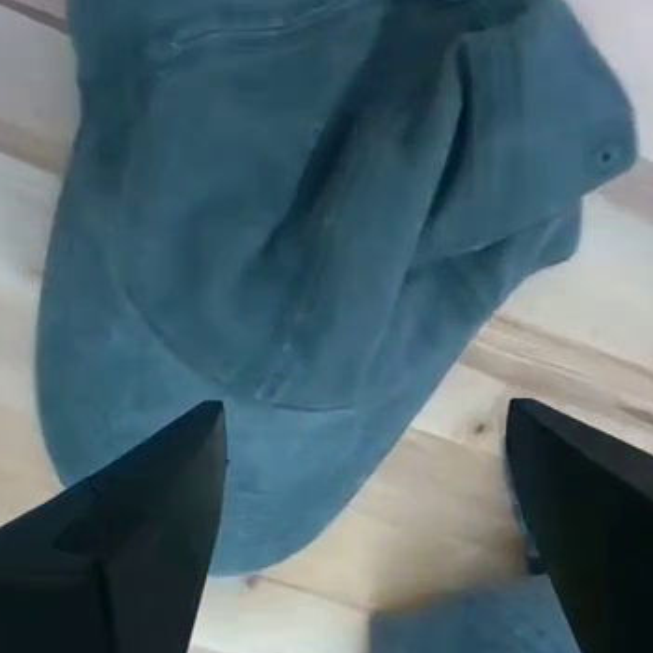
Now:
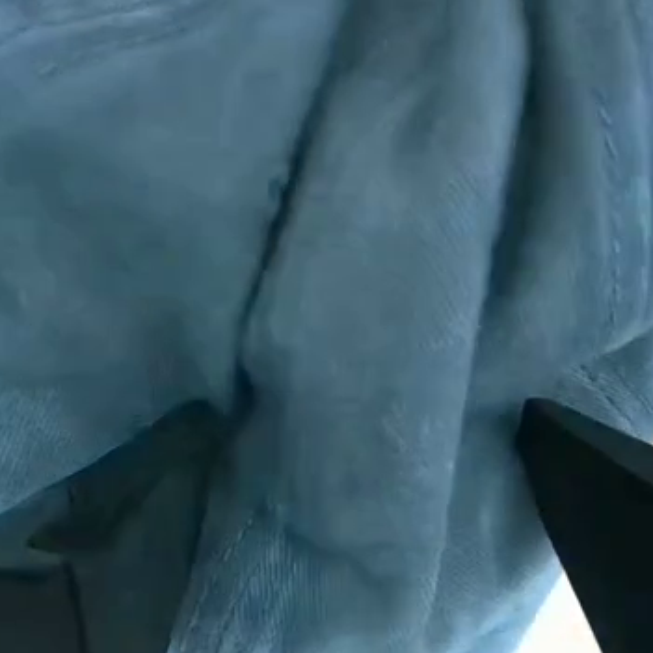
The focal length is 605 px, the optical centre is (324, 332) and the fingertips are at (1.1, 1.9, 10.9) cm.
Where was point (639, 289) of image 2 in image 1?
[489, 224]
